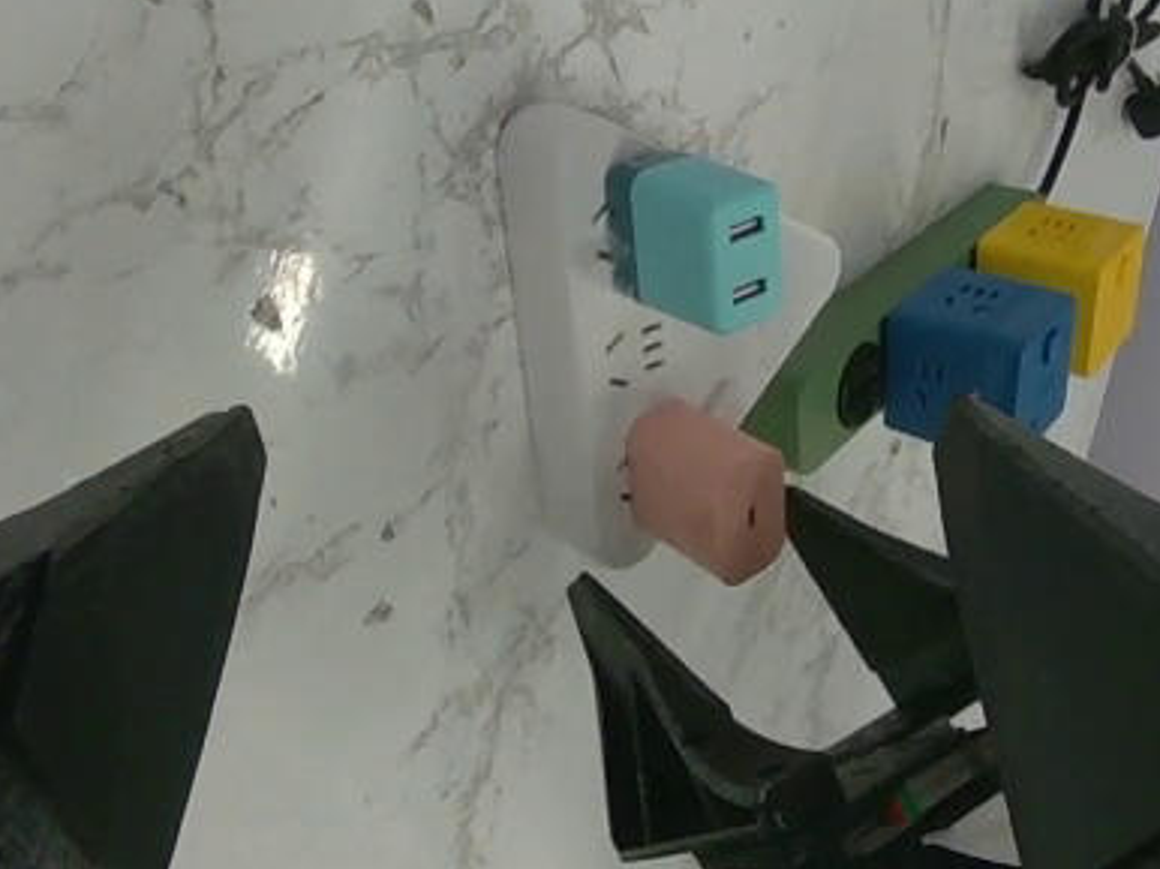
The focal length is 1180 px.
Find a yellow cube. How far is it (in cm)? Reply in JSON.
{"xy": [1086, 257], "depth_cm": 53.1}
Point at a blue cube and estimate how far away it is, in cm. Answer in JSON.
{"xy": [987, 335], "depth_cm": 46.8}
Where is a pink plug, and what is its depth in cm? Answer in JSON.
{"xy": [704, 482], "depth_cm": 34.3}
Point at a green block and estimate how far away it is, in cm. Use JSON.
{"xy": [800, 416], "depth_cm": 46.2}
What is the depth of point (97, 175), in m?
0.253
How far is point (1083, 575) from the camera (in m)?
0.102
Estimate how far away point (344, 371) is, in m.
0.317
